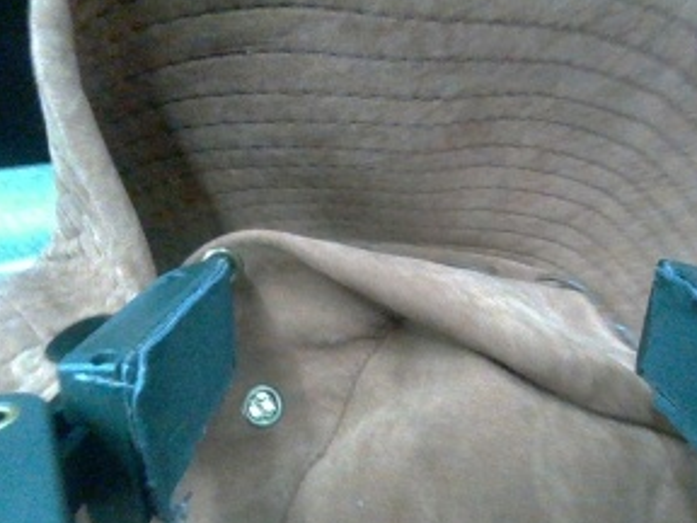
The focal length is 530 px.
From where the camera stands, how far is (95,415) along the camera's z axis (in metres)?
0.067

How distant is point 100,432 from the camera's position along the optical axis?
0.068 m

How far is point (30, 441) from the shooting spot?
60mm

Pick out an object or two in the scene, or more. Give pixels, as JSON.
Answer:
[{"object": "stitched brim", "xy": [453, 122]}, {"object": "small metal eyelet", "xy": [262, 405]}]

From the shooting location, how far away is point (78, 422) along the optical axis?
0.068 m
